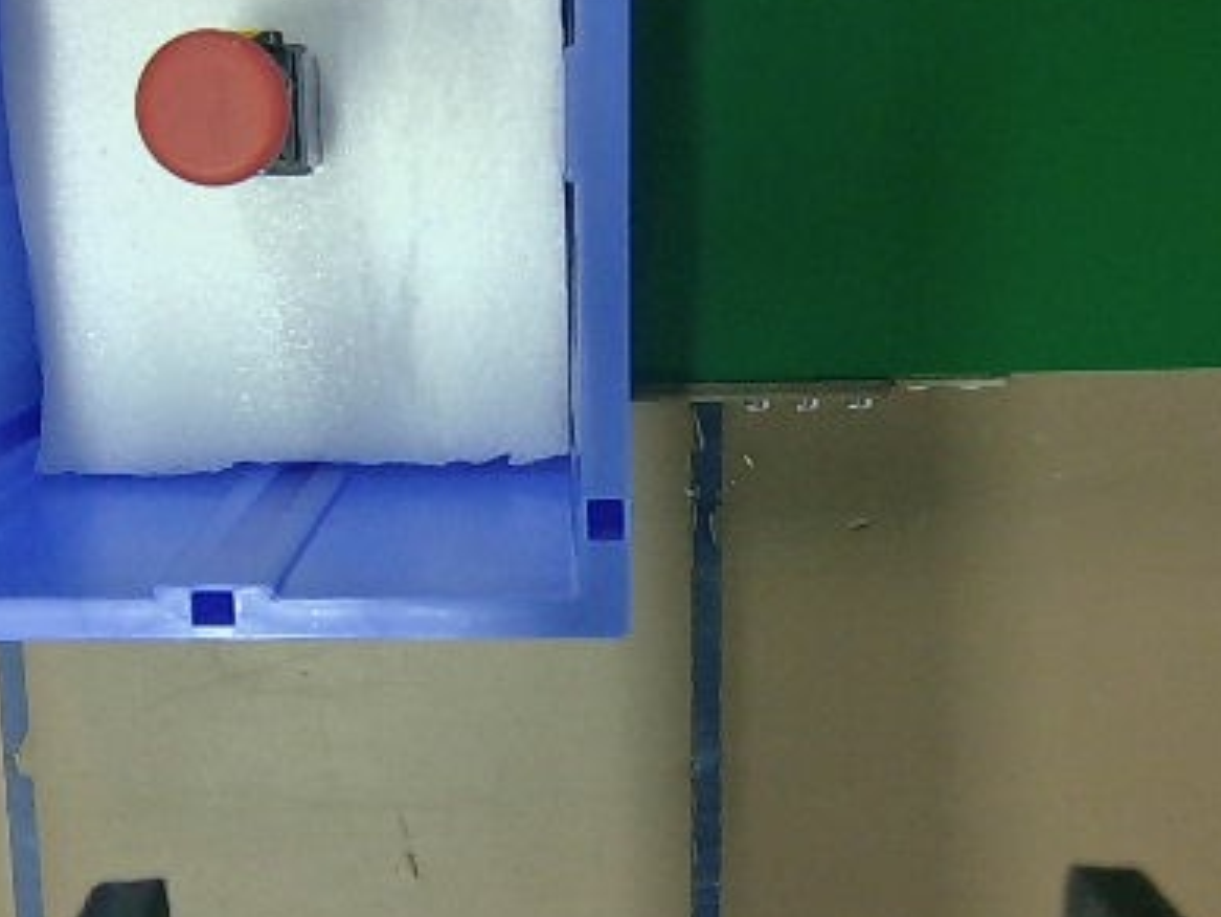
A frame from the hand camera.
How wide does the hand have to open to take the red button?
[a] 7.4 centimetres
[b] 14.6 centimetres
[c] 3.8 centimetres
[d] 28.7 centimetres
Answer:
c
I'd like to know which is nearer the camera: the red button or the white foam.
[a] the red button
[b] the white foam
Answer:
a
